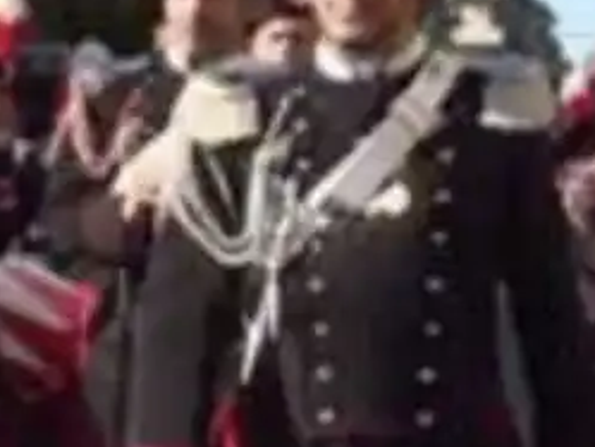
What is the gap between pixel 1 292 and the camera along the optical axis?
16.2 metres

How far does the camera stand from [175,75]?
11533mm

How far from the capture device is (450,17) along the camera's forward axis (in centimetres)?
935

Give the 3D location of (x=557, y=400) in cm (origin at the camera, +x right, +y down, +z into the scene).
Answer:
(43, 29, 815)

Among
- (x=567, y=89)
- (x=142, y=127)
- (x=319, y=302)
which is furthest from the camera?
(x=567, y=89)

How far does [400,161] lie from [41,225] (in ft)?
19.0

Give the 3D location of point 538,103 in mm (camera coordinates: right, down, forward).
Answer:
(400, -198, 8161)

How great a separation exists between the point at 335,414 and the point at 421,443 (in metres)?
0.14

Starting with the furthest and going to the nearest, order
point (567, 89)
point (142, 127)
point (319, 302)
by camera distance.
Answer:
1. point (567, 89)
2. point (142, 127)
3. point (319, 302)

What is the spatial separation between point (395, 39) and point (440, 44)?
0.29m

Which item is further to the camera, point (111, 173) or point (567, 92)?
point (567, 92)

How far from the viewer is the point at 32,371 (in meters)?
16.7

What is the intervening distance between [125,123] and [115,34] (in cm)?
3735

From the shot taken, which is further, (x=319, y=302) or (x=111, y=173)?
(x=111, y=173)

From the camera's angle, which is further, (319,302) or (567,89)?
(567,89)

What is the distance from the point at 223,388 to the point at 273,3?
110 inches

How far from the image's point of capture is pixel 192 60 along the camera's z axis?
11375 millimetres

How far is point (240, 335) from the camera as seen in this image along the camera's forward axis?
8.04 meters

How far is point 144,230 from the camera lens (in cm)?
1037

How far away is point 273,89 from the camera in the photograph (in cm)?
806

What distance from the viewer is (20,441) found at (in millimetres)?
19142

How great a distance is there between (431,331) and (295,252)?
256mm

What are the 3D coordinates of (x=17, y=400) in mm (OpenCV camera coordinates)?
(-968, 612, 17133)
